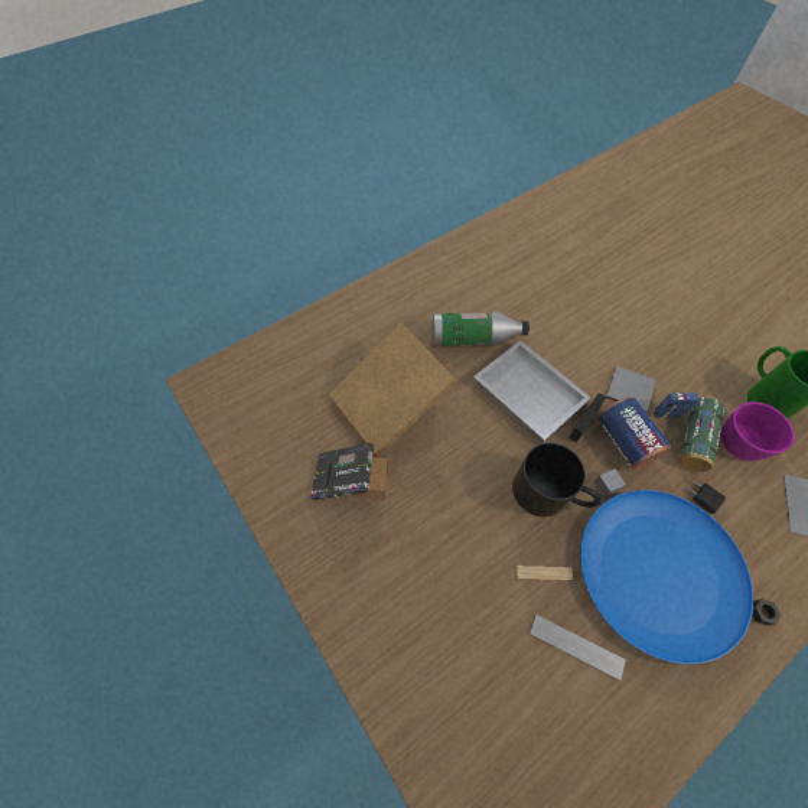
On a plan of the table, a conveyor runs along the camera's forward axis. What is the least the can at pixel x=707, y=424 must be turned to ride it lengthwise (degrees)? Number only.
26

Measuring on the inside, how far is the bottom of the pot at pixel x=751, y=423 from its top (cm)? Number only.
6

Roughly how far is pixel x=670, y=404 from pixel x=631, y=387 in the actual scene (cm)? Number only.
9

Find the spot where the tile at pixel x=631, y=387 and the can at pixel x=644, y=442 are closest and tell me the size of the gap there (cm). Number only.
2

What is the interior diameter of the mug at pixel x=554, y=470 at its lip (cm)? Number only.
9

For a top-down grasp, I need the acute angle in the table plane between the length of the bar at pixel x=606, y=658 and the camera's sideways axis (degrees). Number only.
26

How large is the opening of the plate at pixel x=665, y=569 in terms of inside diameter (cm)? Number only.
26

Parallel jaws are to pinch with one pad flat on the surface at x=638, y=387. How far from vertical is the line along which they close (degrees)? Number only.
0

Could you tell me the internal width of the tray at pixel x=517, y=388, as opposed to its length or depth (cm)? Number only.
12

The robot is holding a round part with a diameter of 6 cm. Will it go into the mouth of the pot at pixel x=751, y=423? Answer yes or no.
Yes

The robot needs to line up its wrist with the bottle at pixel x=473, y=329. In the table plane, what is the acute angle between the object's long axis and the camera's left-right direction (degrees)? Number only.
1

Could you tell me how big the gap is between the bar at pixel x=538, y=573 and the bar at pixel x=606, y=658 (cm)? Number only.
5

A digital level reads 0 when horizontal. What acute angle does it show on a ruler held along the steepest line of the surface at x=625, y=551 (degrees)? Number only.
0

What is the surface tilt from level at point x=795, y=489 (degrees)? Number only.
0

